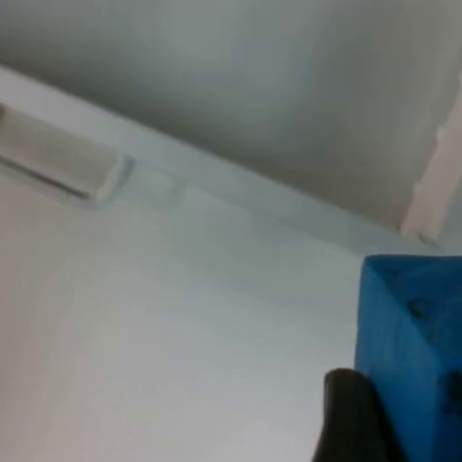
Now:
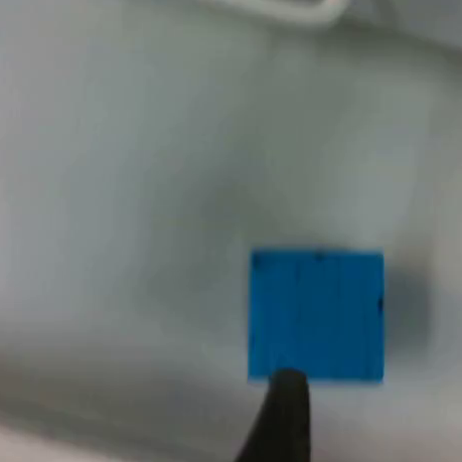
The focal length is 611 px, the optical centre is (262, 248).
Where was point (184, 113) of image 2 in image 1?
out of view
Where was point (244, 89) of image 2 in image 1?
out of view
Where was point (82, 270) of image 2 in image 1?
out of view
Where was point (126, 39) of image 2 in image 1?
out of view
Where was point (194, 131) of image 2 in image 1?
out of view
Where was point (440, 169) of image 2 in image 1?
out of view
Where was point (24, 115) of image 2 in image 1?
out of view
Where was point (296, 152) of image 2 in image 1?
out of view
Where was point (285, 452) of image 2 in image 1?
on the gripper
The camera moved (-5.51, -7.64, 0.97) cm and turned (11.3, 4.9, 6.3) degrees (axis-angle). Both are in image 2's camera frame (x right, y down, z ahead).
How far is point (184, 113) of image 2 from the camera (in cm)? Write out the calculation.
Same point in image 1: out of view, so can't triangulate
Depth by eye: about 29.5 cm
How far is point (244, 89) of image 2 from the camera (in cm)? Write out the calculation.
Same point in image 1: out of view, so can't triangulate
Depth by eye: about 29.2 cm
